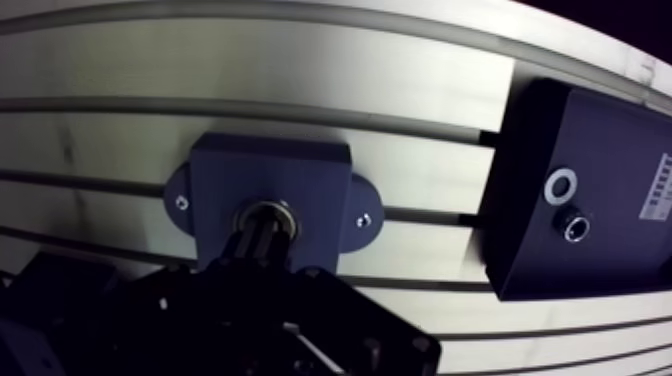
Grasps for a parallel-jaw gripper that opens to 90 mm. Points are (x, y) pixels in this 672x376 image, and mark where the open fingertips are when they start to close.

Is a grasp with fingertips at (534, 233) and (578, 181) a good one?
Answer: No

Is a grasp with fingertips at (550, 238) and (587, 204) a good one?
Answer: Yes

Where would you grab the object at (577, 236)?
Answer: [[547, 244], [590, 196]]

